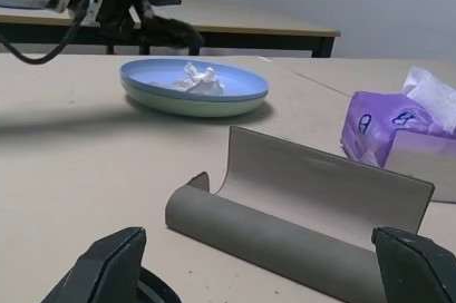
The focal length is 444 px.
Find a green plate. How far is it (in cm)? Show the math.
Pixel: (186, 106)
Opposite edges: (128, 95), (252, 109)
Apparent size = sqrt((252 - 128)**2 + (109 - 95)**2) = 125 px
Physical size ~ 14.5 cm
Depth = focal length * physical size / apparent size = 444 * 14.5 / 125 = 51.5 cm
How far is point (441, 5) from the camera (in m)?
1.620
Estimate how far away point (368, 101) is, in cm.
42.3
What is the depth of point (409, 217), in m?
0.297
